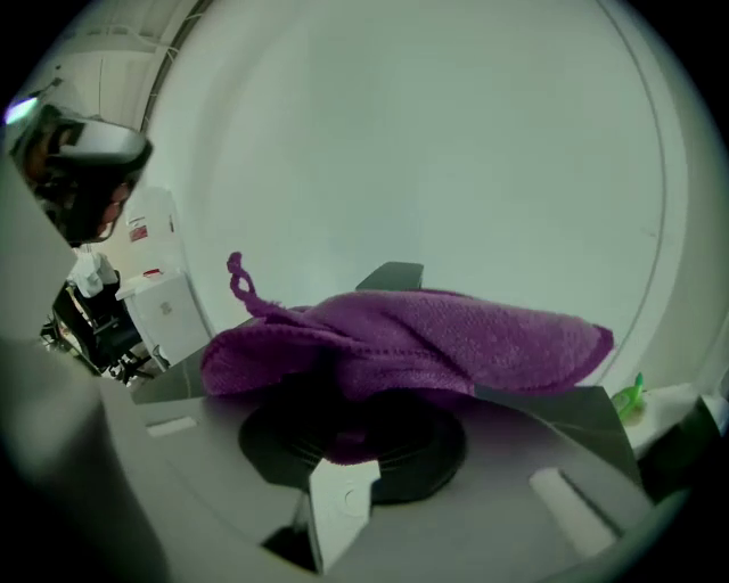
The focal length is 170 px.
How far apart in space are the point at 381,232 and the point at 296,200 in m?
0.156

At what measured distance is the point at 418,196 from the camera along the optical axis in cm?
18.9

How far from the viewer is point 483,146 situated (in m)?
0.141

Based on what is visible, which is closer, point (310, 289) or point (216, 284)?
point (310, 289)

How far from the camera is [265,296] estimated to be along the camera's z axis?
369 mm

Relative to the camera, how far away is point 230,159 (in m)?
0.266

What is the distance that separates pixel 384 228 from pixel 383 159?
8.8 centimetres

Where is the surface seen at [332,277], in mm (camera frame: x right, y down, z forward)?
(-57, -20, 288)

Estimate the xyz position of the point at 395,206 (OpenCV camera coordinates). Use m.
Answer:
(0.039, -0.104, 0.204)

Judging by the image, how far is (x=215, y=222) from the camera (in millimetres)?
356

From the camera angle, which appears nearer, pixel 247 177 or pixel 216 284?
pixel 247 177

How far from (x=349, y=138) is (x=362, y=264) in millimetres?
181

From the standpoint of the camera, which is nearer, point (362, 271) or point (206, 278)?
point (362, 271)

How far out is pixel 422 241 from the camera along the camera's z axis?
0.211m

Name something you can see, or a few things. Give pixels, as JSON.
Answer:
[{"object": "faucet", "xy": [394, 274]}, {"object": "cloth", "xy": [410, 337]}]

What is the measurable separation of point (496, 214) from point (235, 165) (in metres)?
0.476

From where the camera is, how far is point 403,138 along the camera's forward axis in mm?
166

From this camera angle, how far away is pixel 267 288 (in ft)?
1.174
